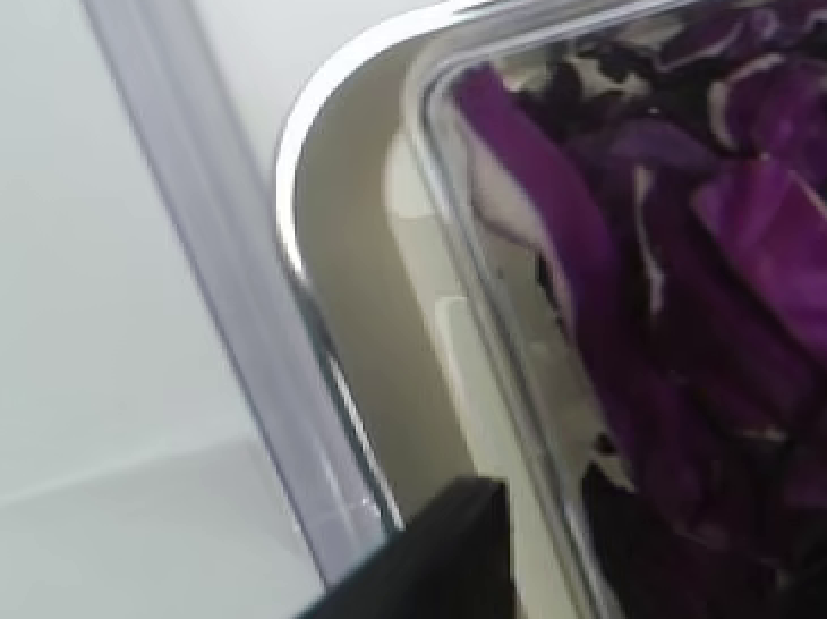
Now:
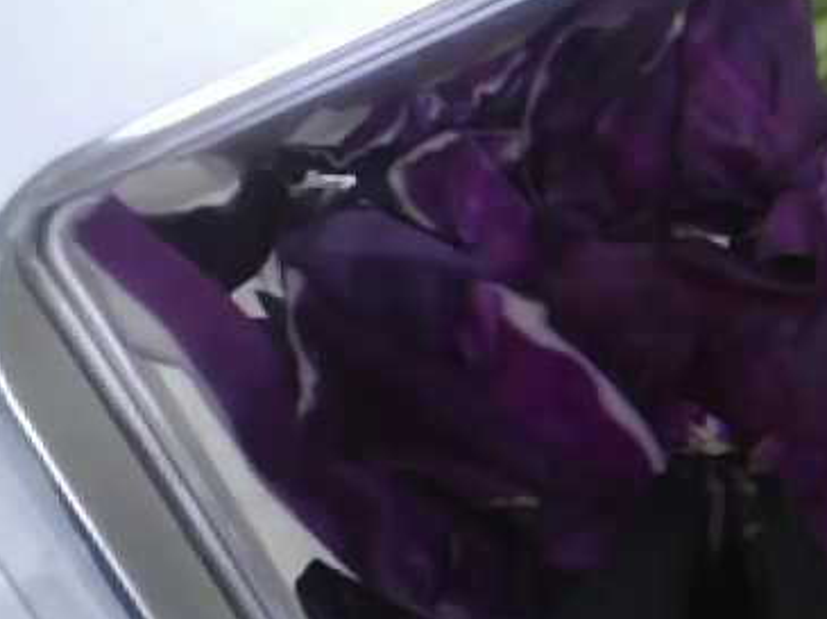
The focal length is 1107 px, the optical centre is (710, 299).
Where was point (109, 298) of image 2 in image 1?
[478, 164]
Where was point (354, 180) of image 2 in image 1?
[649, 87]
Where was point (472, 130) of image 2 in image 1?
[799, 56]
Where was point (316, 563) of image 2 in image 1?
[592, 468]
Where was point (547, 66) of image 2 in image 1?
out of view
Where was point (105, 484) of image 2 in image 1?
[359, 357]
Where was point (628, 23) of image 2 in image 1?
out of view
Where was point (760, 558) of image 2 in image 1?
on the gripper
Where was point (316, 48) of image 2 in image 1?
out of view
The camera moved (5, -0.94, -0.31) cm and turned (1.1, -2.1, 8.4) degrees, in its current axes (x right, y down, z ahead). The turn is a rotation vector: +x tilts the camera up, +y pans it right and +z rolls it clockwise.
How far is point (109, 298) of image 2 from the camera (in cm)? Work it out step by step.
In image 1: (478, 164)
Lens distortion: small
Corrected for the turn = (478, 164) rotated by (-1.1, 2.1, -8.4) degrees = (505, 218)
Shift in x = 505 - 109 = 396 px
Pixels from centre = 505 - 710 = -205 px
Depth = (focal length * move right - pixels from centre * move ahead) / shift = (1107 * 5 - (-205) * (-0.31)) / 396 = (5535 - 63.55) / 396 = 5471.45 / 396 = 13.8 cm
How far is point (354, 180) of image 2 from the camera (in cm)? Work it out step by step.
In image 1: (649, 87)
Lens distortion: small
Corrected for the turn = (649, 87) rotated by (-1.1, 2.1, -8.4) degrees = (661, 117)
Shift in x = 661 - 354 = 307 px
Pixels from centre = 661 - 710 = -49 px
Depth = (focal length * move right - pixels from centre * move ahead) / shift = (1107 * 5 - (-49) * (-0.31)) / 307 = (5535 - 15.19) / 307 = 5519.81 / 307 = 18.0 cm
